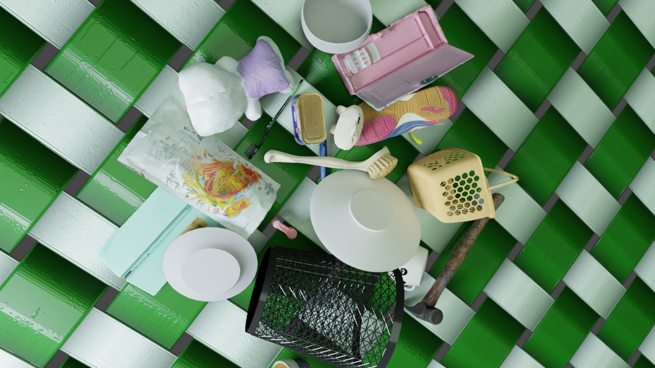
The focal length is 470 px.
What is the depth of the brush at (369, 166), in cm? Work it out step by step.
Opposite edges: (267, 162), (397, 159)
Physical size across the view ≈ 25.4 cm
Size in pixels = √((397 − 267)² + (162 − 159)²) = 130 px
Distance from the camera = focal length × physical size / size in pixels = 470 × 25.4 / 130 = 91.8 cm
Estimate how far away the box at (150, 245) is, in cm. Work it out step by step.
Opposite edges: (188, 204), (122, 277)
Physical size across the view ≈ 18.1 cm
Size in pixels = √((188 − 122)² + (277 − 204)²) = 98 px
Distance from the camera = focal length × physical size / size in pixels = 470 × 18.1 / 98 = 86.8 cm
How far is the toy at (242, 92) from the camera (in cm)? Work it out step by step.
Opposite edges: (185, 110), (285, 68)
Physical size across the view ≈ 19.8 cm
Size in pixels = √((285 − 185)² + (110 − 68)²) = 108 px
Distance from the camera = focal length × physical size / size in pixels = 470 × 19.8 / 108 = 86.2 cm
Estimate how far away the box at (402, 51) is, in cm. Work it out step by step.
Opposite edges: (346, 88), (444, 35)
Physical size across the view ≈ 22.1 cm
Size in pixels = √((444 − 346)² + (88 − 35)²) = 111 px
Distance from the camera = focal length × physical size / size in pixels = 470 × 22.1 / 111 = 93.6 cm
